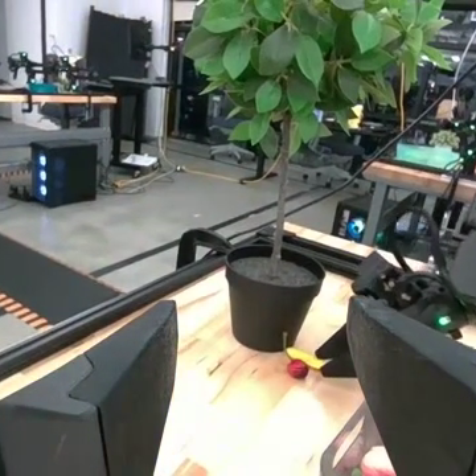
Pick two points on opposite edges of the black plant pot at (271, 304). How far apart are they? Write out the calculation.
Actual span ≈ 9.6 cm
Edges: (230, 298), (312, 298)
Span in the image = 312 - 230 = 82 px
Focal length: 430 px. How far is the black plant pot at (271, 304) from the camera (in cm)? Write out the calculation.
Depth = focal length × actual span / span in the image = 430 × 9.6 / 82 = 50.3 cm
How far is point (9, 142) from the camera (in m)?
3.52
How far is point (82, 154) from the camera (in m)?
3.71
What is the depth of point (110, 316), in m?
0.55
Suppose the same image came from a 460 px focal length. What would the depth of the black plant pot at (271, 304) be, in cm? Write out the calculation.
Depth = focal length × actual span / span in the image = 460 × 9.6 / 82 = 53.9 cm
